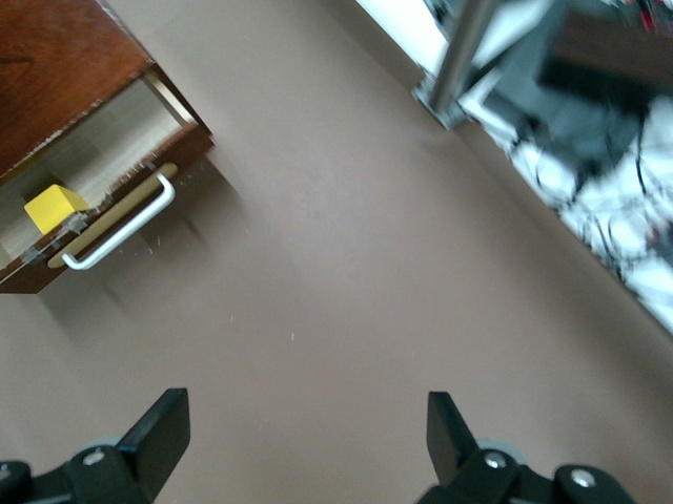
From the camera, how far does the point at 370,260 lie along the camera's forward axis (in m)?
0.657

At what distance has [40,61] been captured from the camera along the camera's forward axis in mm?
500

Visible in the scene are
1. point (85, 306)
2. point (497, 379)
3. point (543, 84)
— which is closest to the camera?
point (543, 84)

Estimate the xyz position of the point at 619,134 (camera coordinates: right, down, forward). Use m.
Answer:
(0.371, -0.157, 0.533)

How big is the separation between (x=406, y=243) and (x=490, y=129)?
21.0 cm

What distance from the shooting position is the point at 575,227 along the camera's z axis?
56.6 cm

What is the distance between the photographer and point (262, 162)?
0.688 m

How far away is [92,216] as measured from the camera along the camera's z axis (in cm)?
50.1

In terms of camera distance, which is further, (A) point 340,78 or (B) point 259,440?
(A) point 340,78

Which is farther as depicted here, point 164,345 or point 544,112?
point 164,345

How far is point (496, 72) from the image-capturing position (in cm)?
57.0

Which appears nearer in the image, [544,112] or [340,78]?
[544,112]

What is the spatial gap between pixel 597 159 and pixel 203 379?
0.663 metres

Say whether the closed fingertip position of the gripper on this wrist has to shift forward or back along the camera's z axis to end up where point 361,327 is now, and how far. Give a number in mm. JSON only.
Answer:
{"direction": "forward", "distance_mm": 479}

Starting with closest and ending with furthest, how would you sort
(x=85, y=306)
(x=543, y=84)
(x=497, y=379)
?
(x=543, y=84) < (x=497, y=379) < (x=85, y=306)

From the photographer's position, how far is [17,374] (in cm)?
65.6

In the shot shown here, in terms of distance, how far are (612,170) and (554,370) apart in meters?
0.303

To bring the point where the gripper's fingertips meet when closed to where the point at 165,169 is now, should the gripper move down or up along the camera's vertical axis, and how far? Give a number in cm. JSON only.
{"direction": "up", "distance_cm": 17.2}

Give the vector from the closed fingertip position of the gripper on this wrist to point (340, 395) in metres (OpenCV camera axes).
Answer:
(0.012, 0.160, 0.465)

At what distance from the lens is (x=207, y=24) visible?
0.730m

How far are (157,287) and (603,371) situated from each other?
71.5 cm

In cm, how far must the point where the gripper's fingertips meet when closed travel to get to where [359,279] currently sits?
49.2

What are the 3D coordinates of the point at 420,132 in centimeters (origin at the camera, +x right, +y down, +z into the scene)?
(13.6, -20.3, 68.2)

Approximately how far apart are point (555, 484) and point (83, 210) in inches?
22.21

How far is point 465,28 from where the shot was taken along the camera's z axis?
19.17 inches

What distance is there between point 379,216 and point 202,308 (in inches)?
12.71

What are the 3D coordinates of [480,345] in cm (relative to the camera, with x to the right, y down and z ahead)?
(21.9, 14.4, 63.0)
